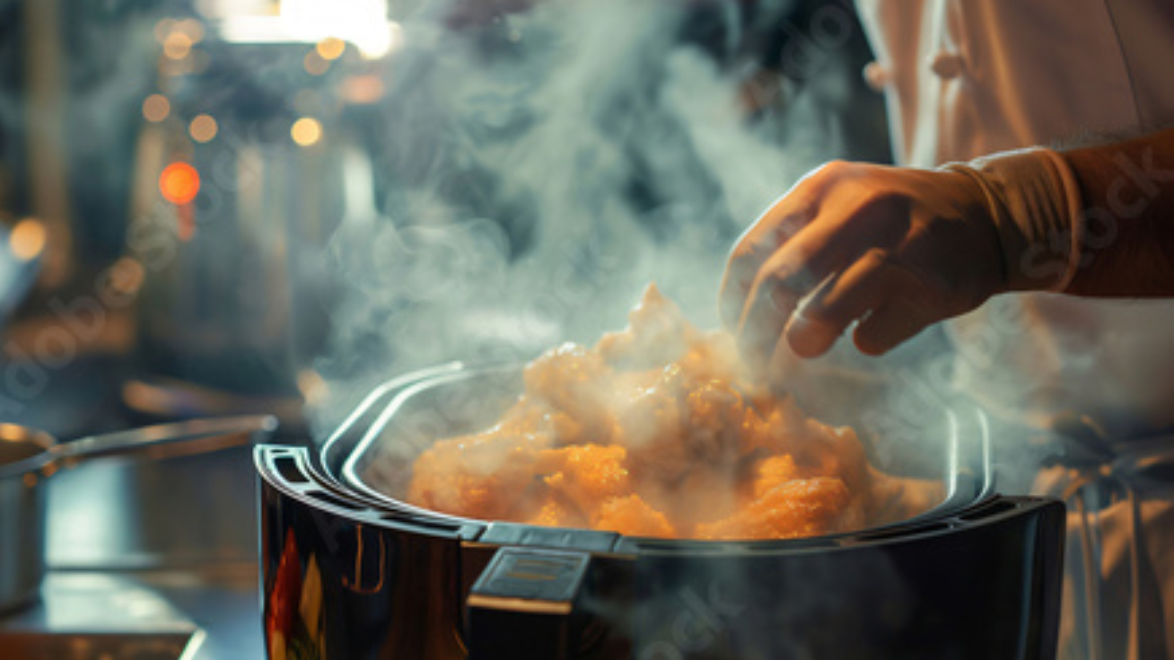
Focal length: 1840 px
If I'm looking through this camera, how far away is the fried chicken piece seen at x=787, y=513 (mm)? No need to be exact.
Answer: 640 mm
